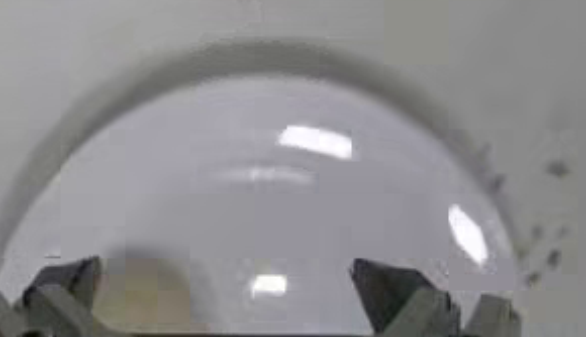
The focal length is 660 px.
Operator: Given 200 mm, is the surface at (433, 89) nearer the camera than that? (yes/no)
Robot: no
Operator: What's the camera depth reading for the surface at (364, 273)?
Robot: approximately 221 mm
Operator: Measure the surface at (417, 75) to the surface at (186, 241), straight line.
Robot: approximately 158 mm
Operator: I want to know how far the surface at (83, 243) is from the camera.
Robot: approximately 347 mm
Operator: Less than 800 mm from the camera: is that where the surface at (186, 241) is? (yes/no)
Robot: yes
Operator: Depth of the surface at (294, 160) from the viewer?
Robot: approximately 371 mm
Operator: How far does the surface at (417, 75) lie from the point of view of this shot?
Robot: approximately 383 mm
Operator: Could you estimate how far the surface at (528, 87) is from the camera?
Robot: approximately 398 mm
